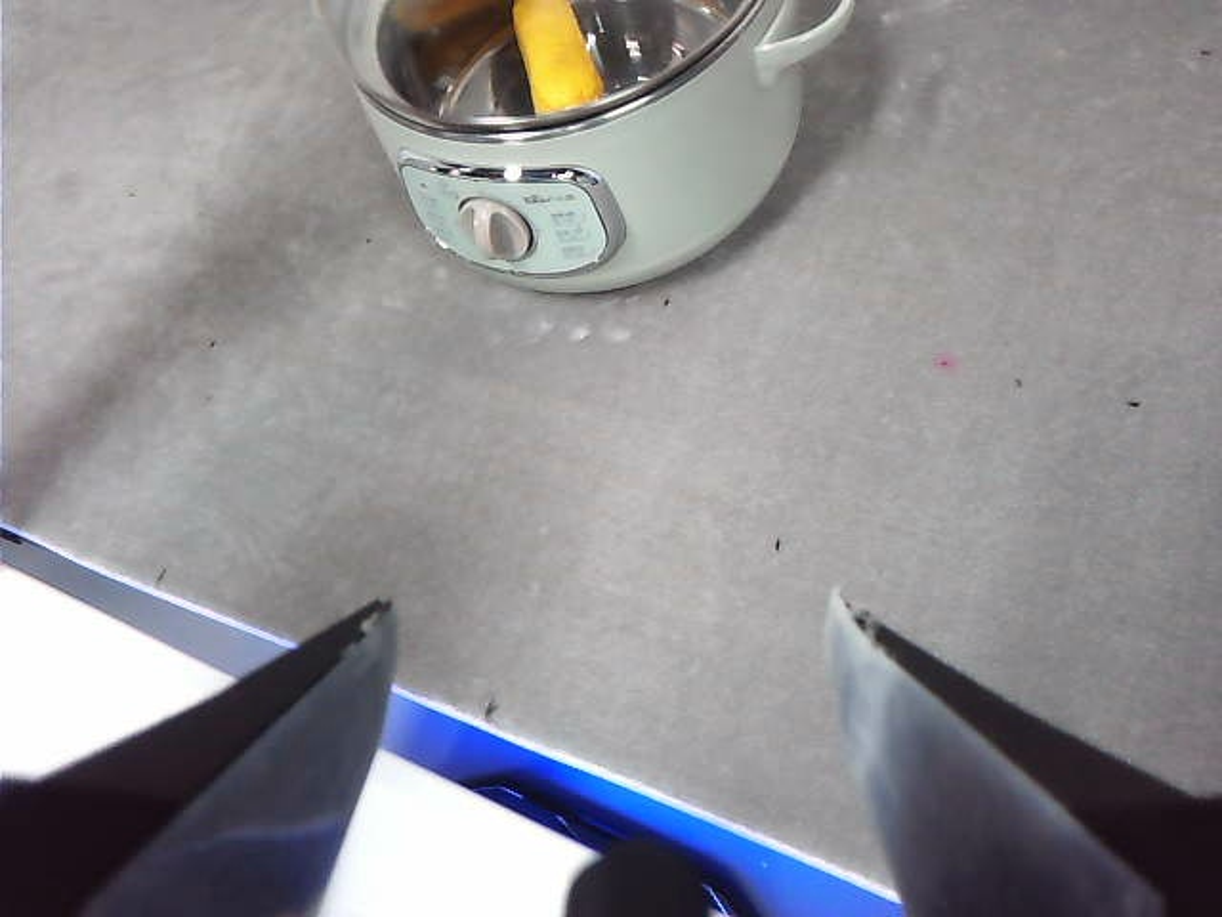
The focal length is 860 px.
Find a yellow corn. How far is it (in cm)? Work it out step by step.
Location: (562, 75)
Endpoints: (524, 59), (583, 43)
Apparent size = √((583 - 524)² + (59 - 43)²) = 61 px
Actual size ≈ 3.5 cm
Distance from the camera = focal length · actual size / apparent size = 860 · 3.5 / 61 = 49.3 cm
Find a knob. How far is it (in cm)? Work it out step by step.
Location: (499, 230)
Endpoints: (468, 200), (524, 257)
Apparent size = √((524 - 468)² + (257 - 200)²) = 80 px
Actual size ≈ 4.0 cm
Distance from the camera = focal length · actual size / apparent size = 860 · 4.0 / 80 = 43.0 cm
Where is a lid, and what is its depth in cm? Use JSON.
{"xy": [447, 65], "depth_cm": 53.1}
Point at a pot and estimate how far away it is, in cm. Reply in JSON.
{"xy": [600, 191], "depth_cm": 41.9}
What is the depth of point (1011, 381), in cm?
43.9
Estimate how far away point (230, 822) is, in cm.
8.3
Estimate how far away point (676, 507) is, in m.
0.447
